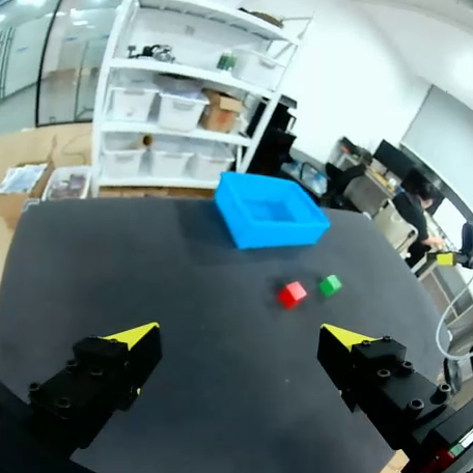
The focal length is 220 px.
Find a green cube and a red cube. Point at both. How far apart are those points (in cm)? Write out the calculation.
Green cube: at (331, 286), depth ≈ 39.9 cm
Red cube: at (291, 294), depth ≈ 34.4 cm
Gap across the image ≈ 9.5 cm
Depth gap = 39.9 - 34.4 = 5.5 cm
Distance = √(gap across the image² + depth gap²) = √(9.5² + 5.5²) = 11.0 cm
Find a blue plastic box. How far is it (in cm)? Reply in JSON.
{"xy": [282, 234], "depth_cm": 43.2}
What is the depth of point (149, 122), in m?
1.110
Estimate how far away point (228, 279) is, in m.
0.353
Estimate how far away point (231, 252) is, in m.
0.398
